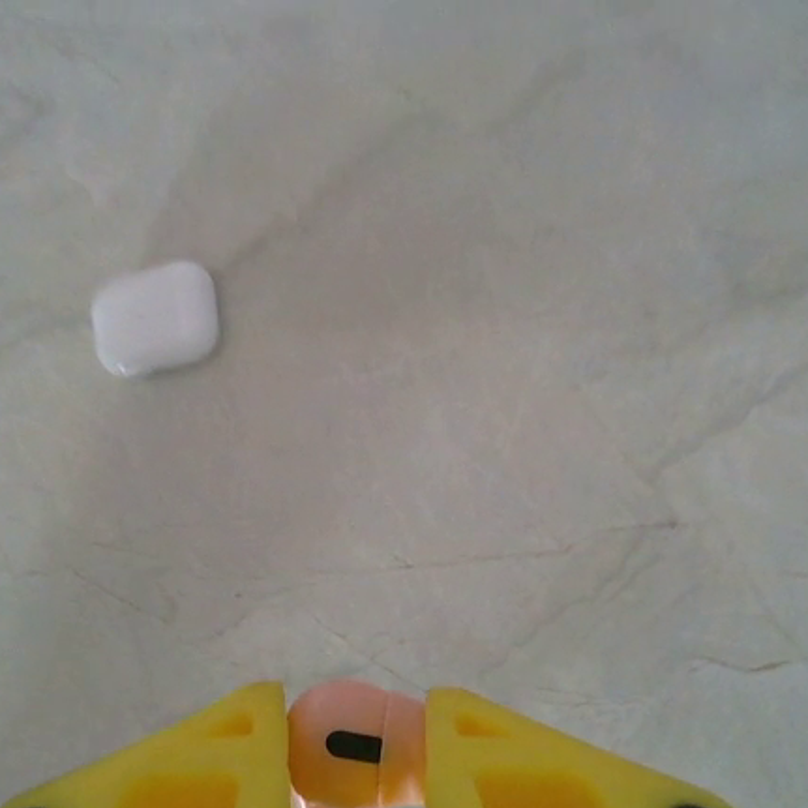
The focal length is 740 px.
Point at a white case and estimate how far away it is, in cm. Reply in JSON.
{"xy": [154, 315], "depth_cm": 31.6}
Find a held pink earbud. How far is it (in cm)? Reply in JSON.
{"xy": [351, 741], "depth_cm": 8.5}
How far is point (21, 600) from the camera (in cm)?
35.5
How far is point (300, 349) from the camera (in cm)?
31.0
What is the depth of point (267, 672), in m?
0.304
